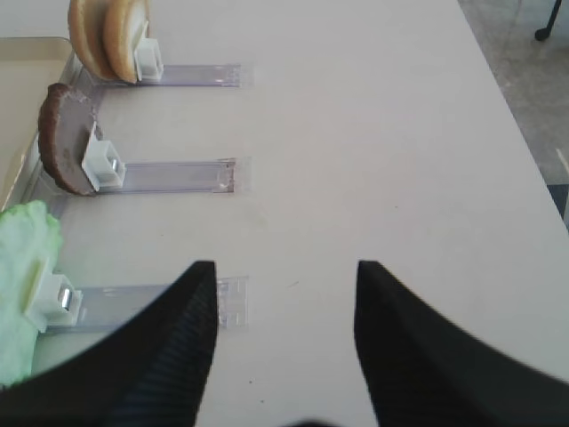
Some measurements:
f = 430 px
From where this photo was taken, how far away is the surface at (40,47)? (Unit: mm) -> approximately 427 mm
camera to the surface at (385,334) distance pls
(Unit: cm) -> approximately 9.5 cm
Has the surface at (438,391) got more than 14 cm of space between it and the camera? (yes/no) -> no
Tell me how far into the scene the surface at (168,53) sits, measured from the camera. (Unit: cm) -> approximately 47.5 cm
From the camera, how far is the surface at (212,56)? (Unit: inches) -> approximately 18.7 in
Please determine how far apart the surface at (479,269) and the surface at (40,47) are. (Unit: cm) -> approximately 44.6 cm
